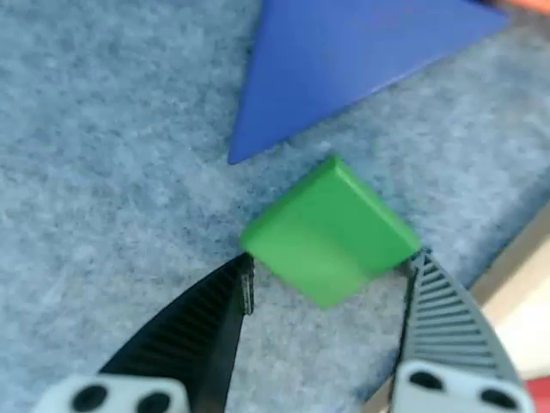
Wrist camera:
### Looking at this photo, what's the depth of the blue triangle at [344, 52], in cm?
7.8

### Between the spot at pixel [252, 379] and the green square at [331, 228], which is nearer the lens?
green square at [331, 228]

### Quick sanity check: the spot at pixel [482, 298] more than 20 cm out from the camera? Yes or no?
No

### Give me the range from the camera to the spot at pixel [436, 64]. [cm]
8.7

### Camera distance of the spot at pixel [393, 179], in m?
0.102

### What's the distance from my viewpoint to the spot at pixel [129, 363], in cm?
8.3

